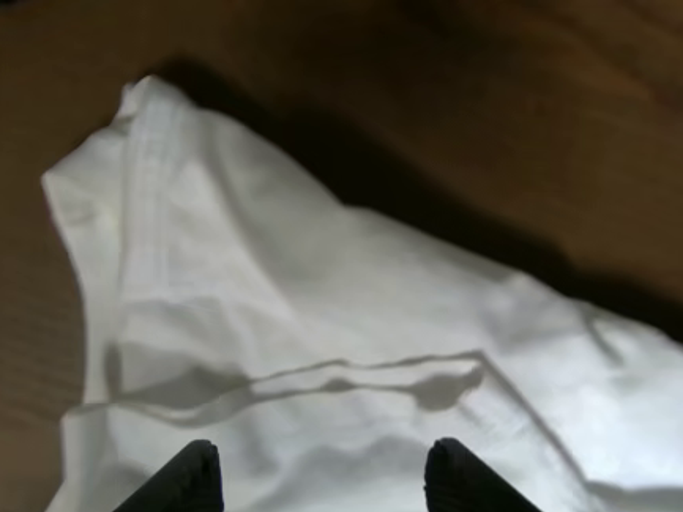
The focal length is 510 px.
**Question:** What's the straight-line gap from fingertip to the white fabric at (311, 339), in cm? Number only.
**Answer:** 8.4

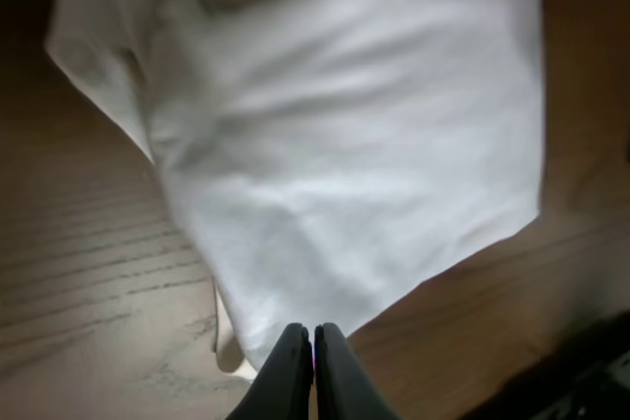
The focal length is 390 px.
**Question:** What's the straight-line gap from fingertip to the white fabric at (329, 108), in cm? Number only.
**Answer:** 10.6

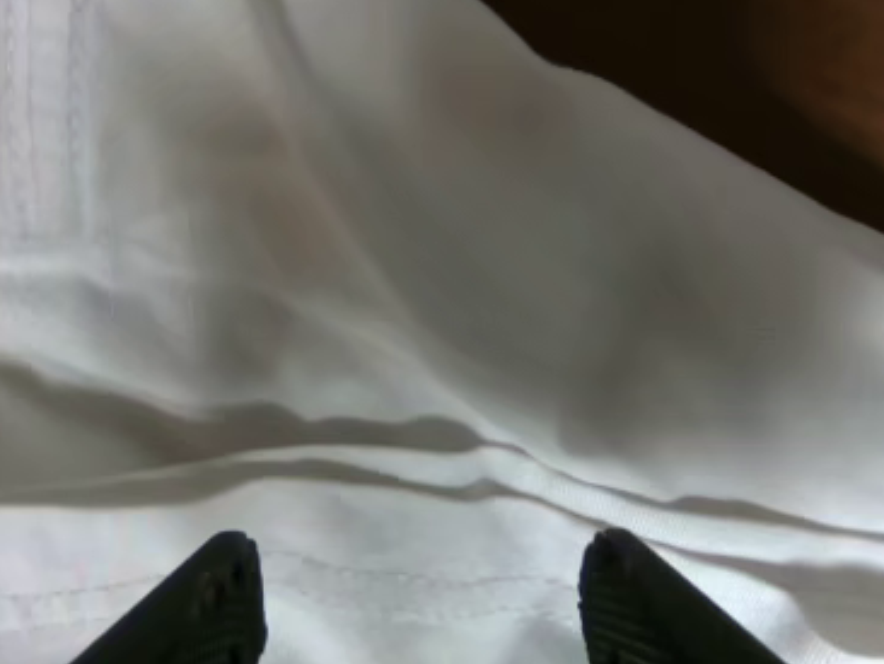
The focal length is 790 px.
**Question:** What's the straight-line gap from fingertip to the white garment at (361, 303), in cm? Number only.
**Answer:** 4.5

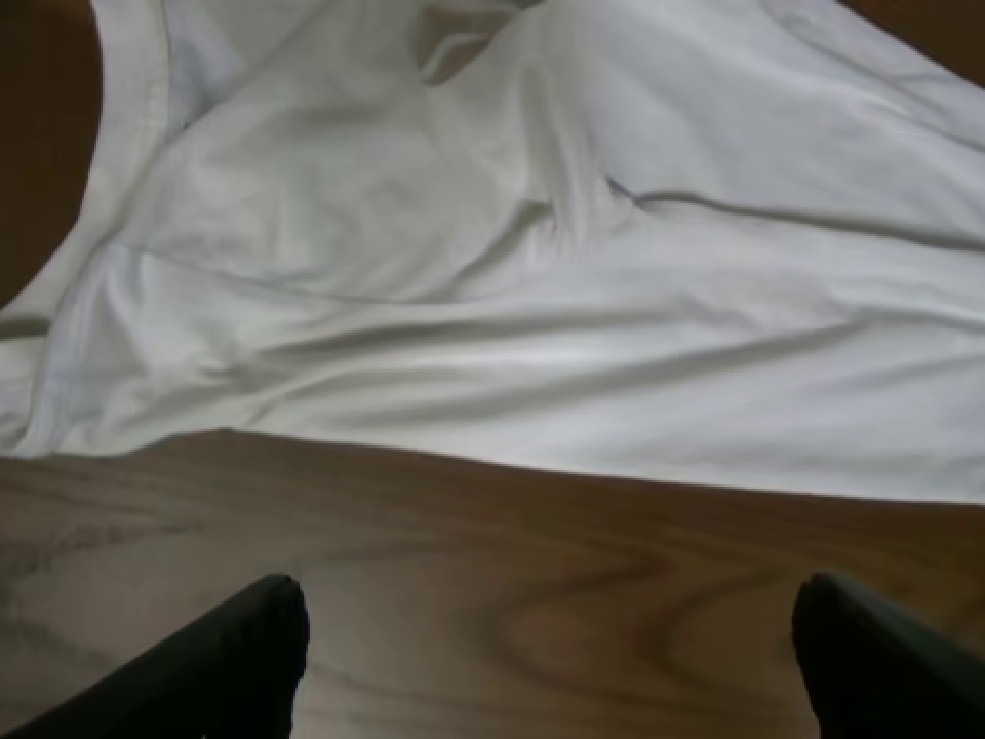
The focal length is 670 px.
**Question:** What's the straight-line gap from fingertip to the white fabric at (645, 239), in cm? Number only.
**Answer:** 26.1

